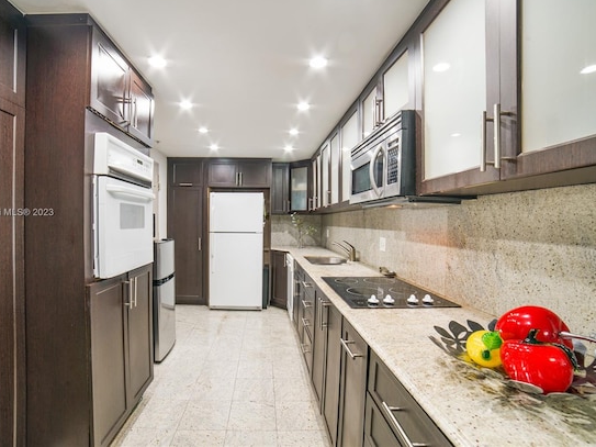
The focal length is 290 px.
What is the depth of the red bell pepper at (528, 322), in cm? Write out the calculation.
Opposite edges: (495, 324), (569, 331)
Physical span ≈ 20.5 cm
Span in pixels = sqrt((569 - 495)^2 + (331 - 324)^2) = 74 px
Distance from the camera = focal length * physical span / span in pixels = 290 * 20.5 / 74 = 80.3 cm
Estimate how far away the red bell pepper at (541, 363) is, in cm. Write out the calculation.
Opposite edges: (502, 366), (574, 366)
Physical span ≈ 17.2 cm
Span in pixels = 574 - 502 = 72 px
Distance from the camera = focal length * physical span / span in pixels = 290 * 17.2 / 72 = 69.3 cm
